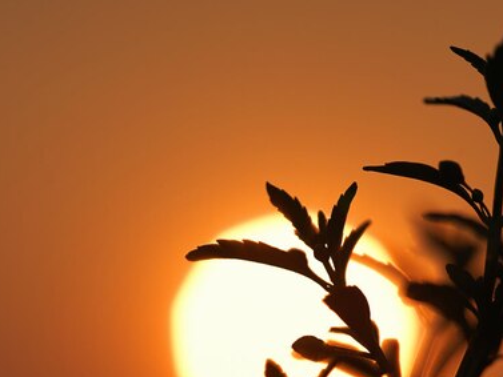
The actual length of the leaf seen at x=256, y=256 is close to 2.1 cm.
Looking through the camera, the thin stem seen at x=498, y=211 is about 15.5 cm away.
